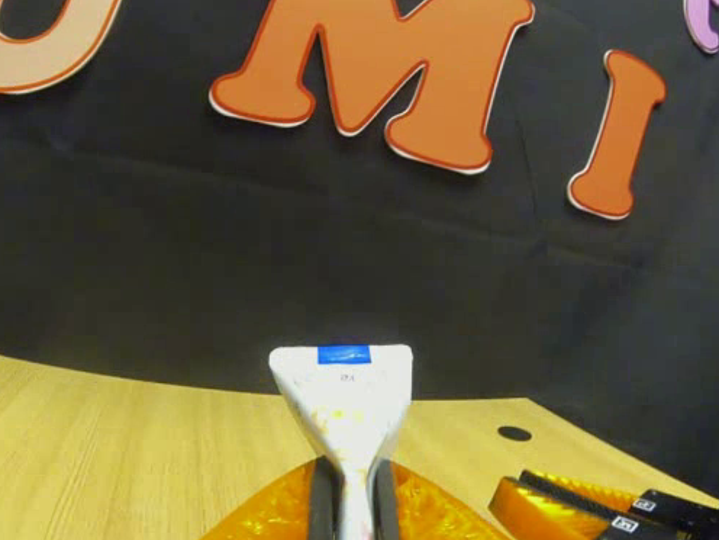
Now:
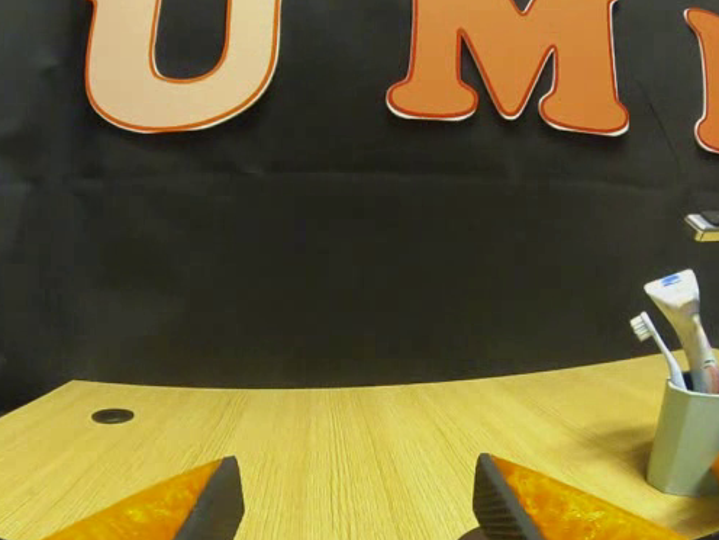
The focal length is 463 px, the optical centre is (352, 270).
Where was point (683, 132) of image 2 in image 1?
[553, 183]
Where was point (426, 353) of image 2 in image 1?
[202, 360]
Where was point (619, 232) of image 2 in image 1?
[448, 276]
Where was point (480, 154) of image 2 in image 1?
[304, 167]
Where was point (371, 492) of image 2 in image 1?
[87, 504]
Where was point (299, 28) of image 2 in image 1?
out of view
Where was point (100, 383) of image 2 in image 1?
out of view
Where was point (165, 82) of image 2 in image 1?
out of view
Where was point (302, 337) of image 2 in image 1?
[80, 324]
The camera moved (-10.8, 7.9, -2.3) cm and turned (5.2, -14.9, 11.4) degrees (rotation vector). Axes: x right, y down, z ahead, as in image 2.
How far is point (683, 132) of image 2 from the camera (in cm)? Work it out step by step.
In image 1: (553, 183)
Lens distortion: too large to triangulate
Depth ≈ 58.0 cm
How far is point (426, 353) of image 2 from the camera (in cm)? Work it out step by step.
In image 1: (202, 360)
Lens distortion: too large to triangulate
Depth ≈ 60.1 cm
